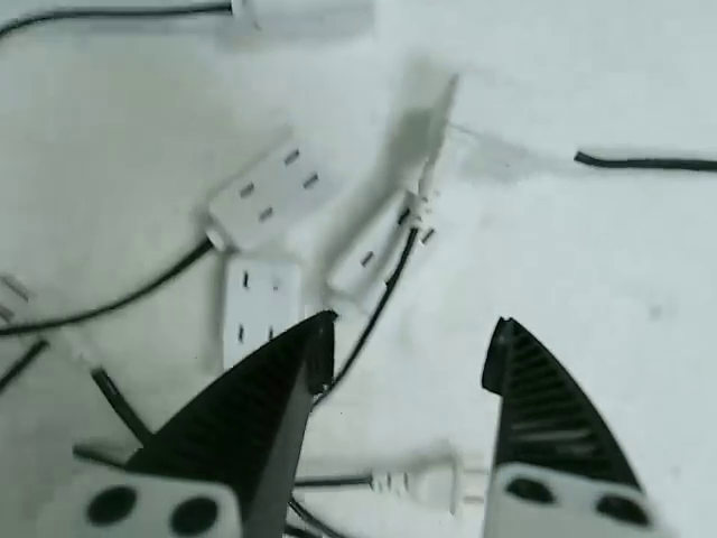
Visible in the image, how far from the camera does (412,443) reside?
21.7cm

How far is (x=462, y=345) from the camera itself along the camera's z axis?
0.708 feet

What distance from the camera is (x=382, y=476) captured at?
21.7 cm

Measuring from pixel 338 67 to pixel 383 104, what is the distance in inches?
0.95

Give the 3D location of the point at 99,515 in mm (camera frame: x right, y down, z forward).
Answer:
(-35, 35, 70)

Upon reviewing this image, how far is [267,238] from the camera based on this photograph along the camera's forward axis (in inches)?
8.04

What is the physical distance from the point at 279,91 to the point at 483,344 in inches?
5.39

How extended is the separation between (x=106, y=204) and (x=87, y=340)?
5.8 centimetres

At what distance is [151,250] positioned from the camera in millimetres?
216

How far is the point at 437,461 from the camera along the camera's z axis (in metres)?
0.22

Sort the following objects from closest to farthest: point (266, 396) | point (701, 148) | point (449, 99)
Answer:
point (266, 396)
point (449, 99)
point (701, 148)

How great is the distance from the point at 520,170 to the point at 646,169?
55 mm

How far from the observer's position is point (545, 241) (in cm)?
21.4

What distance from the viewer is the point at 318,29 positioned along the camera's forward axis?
213 mm

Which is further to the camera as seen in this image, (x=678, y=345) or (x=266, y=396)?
(x=678, y=345)

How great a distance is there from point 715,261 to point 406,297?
0.13 meters

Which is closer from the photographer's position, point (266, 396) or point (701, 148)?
point (266, 396)

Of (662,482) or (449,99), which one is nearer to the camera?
(449,99)

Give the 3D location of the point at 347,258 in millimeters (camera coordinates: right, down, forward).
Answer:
(-2, -1, 197)

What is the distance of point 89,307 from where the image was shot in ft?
0.71

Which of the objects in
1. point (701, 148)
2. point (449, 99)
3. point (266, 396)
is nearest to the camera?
point (266, 396)

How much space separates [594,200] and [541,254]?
31 mm

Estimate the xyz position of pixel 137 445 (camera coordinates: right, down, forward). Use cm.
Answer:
(-9.2, 7.9, 21.9)
